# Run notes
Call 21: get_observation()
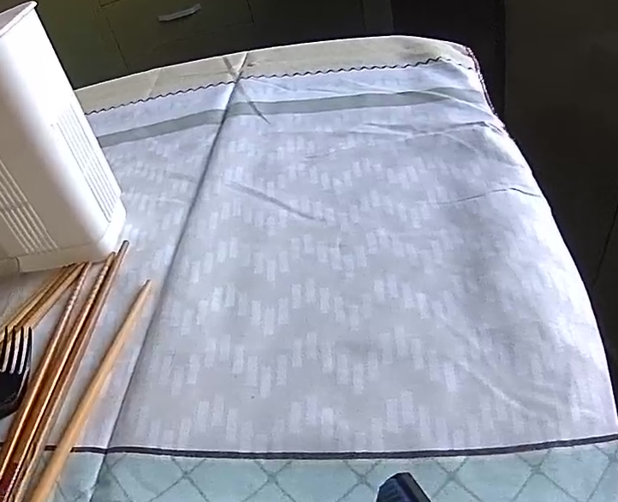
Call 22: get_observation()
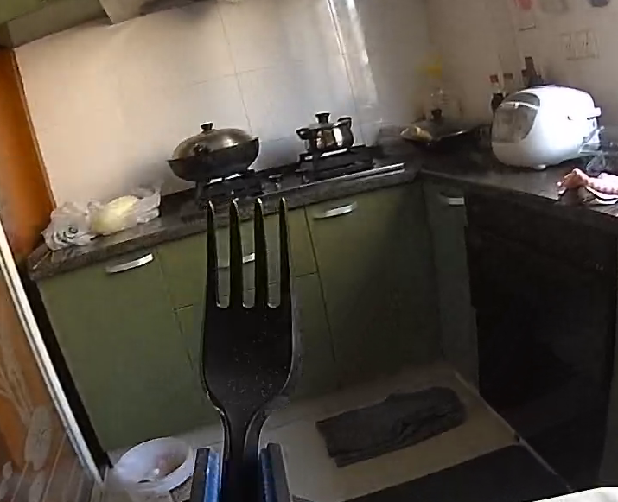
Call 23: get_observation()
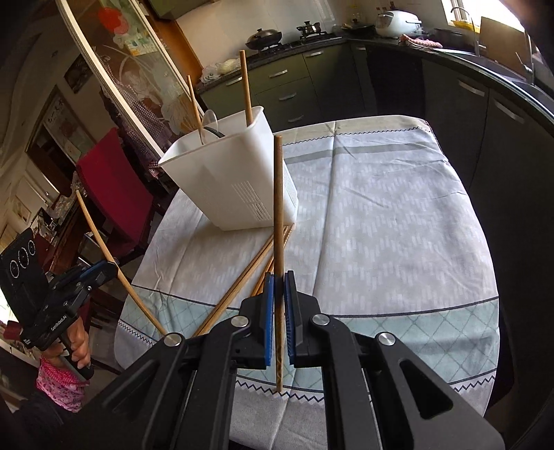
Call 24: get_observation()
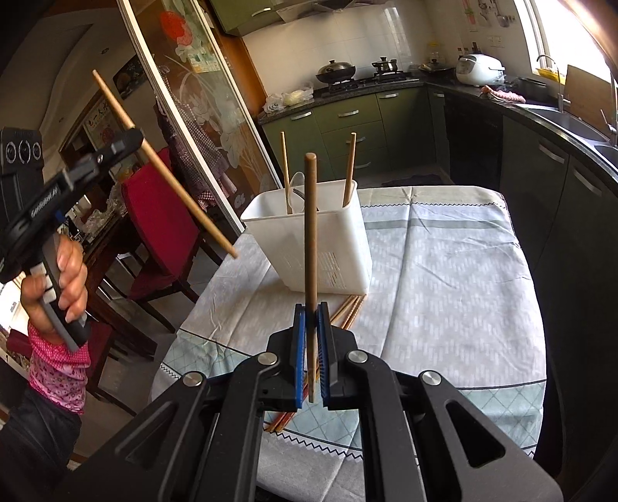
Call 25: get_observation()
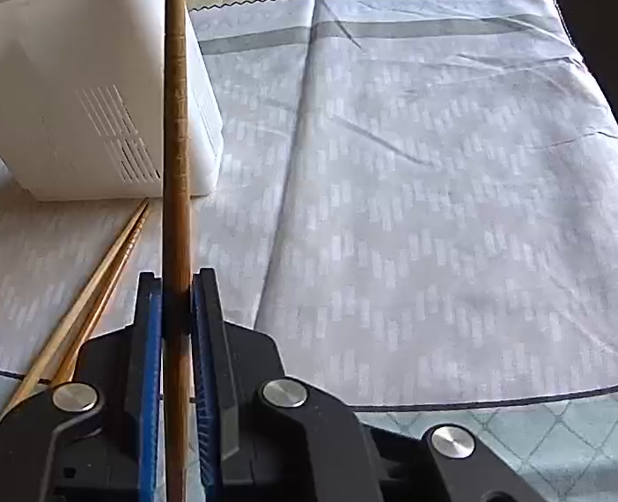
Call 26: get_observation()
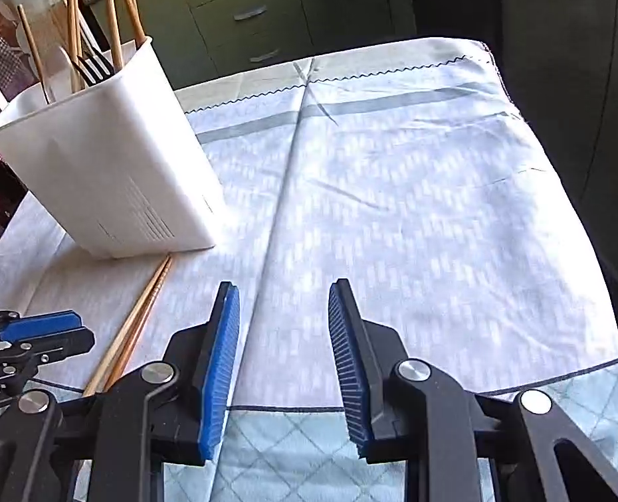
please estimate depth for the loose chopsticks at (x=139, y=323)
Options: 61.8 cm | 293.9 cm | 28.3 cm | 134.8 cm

28.3 cm

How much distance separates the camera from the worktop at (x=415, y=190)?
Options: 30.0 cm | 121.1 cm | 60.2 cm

30.0 cm

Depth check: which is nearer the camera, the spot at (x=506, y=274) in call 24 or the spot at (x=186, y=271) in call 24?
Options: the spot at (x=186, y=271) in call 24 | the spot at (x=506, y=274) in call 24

the spot at (x=506, y=274) in call 24

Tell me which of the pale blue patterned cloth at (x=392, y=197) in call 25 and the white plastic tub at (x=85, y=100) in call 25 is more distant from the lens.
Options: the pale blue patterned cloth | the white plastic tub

the pale blue patterned cloth

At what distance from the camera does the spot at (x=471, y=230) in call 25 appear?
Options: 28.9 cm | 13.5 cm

28.9 cm

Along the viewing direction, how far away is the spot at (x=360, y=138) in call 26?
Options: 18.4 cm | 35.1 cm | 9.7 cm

35.1 cm

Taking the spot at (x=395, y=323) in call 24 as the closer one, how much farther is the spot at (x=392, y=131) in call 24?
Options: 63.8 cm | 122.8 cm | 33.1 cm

122.8 cm

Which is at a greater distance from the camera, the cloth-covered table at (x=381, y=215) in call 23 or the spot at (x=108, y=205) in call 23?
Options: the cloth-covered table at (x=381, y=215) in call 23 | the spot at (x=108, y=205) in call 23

the spot at (x=108, y=205) in call 23

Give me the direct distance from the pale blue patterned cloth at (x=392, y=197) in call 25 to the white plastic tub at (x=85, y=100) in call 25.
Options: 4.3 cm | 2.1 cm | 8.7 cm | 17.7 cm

17.7 cm

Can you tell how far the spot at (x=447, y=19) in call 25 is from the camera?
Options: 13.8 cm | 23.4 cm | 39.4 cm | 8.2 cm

39.4 cm

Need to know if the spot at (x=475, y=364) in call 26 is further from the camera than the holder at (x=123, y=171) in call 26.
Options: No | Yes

No

